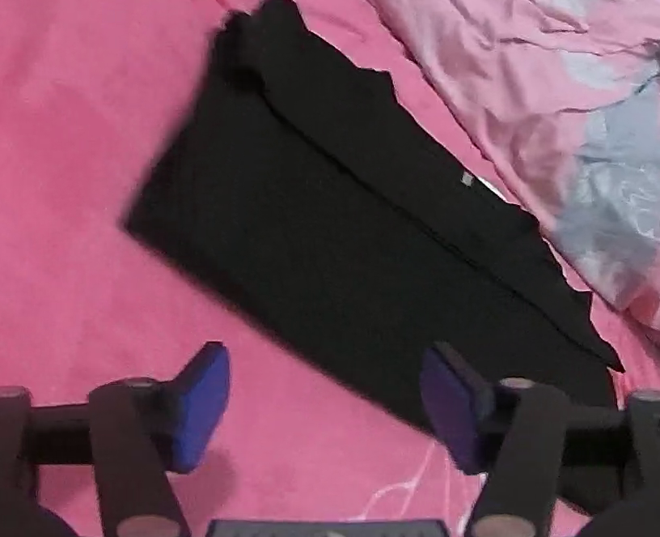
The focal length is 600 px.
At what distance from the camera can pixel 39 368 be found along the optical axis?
0.527 feet

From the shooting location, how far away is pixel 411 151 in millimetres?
443

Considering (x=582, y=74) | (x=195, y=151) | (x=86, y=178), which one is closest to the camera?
(x=86, y=178)

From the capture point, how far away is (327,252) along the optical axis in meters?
0.30

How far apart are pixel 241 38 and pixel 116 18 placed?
83 mm

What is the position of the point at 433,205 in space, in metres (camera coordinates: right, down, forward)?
(0.074, -0.044, 0.425)

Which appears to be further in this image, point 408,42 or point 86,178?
point 408,42

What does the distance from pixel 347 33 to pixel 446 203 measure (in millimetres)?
173

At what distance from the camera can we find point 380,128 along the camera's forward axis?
418 mm

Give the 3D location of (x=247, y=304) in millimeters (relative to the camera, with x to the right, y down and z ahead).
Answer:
(-33, 15, 240)

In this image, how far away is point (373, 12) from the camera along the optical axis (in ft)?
1.86

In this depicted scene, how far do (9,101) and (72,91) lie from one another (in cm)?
3.5

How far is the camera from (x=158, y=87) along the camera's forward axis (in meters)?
0.27

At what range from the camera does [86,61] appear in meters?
0.24

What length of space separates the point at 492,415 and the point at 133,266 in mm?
147

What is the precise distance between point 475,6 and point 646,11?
39.9 centimetres

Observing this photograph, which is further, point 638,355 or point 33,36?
point 638,355

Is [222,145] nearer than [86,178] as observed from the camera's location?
No

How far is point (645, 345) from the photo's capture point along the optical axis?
2.392 ft

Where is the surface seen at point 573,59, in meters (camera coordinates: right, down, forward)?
(0.307, -0.257, 0.680)

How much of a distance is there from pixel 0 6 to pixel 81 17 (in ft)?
0.15

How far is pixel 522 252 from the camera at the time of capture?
512mm

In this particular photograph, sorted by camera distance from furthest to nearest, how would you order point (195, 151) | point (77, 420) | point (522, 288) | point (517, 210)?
1. point (517, 210)
2. point (522, 288)
3. point (195, 151)
4. point (77, 420)
